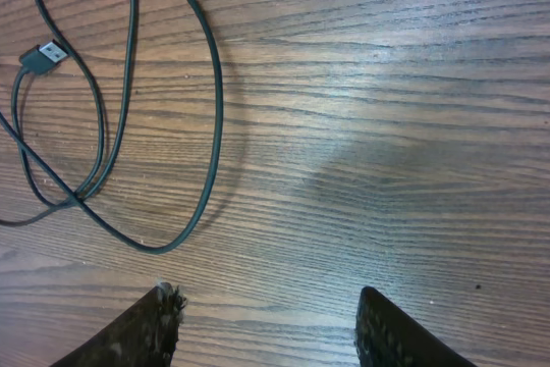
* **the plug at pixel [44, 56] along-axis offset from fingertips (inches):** 6.3
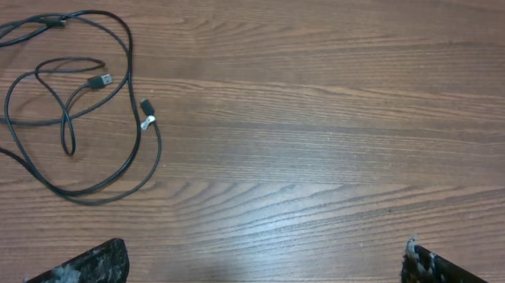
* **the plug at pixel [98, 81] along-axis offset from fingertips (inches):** 13.2
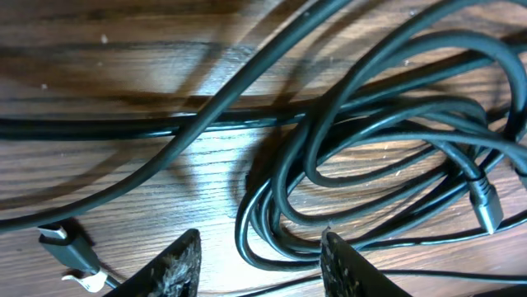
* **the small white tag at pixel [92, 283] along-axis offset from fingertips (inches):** 0.4
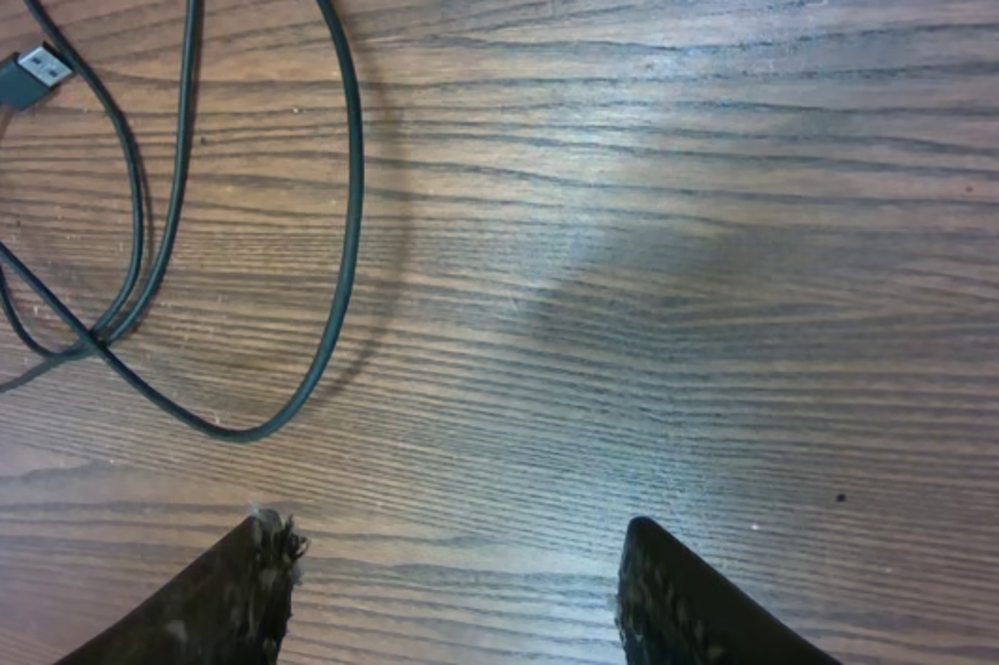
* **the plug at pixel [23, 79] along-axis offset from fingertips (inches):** 6.3
